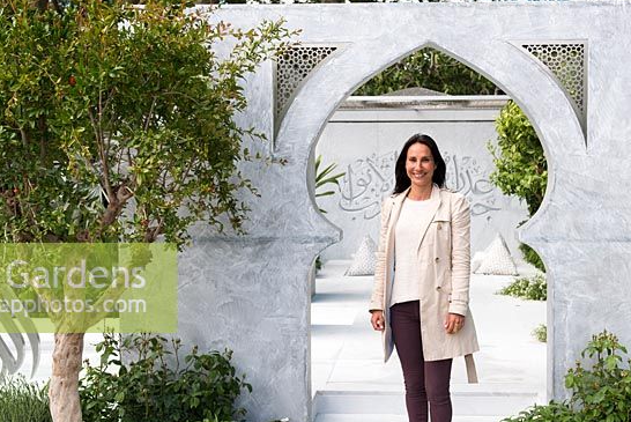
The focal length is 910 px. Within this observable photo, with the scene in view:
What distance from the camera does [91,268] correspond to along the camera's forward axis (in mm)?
4775

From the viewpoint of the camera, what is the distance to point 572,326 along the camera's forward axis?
5297 millimetres

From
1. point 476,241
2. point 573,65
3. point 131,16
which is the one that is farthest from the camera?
point 476,241

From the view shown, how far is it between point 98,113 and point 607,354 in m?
3.16

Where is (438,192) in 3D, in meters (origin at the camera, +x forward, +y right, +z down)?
(4.84, 0.66, -0.10)

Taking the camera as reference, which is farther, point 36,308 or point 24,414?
point 36,308

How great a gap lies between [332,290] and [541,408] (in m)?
7.52

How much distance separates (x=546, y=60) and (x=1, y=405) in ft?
12.1

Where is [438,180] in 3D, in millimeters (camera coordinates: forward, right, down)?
(4912, 671, -164)

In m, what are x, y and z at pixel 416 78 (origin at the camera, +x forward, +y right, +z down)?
(22.12, 2.48, -3.25)

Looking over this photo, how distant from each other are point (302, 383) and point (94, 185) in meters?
1.79

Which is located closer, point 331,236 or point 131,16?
point 131,16

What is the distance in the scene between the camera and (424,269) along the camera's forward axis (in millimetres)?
4719

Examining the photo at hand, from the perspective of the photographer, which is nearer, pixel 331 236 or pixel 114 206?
pixel 114 206

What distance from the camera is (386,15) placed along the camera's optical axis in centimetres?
532

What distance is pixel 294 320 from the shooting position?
17.9 ft

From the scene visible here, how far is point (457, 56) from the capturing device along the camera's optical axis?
17.3 feet

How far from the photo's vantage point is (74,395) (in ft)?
15.4

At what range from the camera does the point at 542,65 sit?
208 inches

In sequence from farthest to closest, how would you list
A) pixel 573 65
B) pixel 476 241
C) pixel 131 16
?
pixel 476 241 > pixel 573 65 > pixel 131 16

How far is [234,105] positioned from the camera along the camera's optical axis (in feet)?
16.3

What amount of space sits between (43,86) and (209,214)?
1.44 meters

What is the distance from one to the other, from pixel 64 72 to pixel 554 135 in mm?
2762
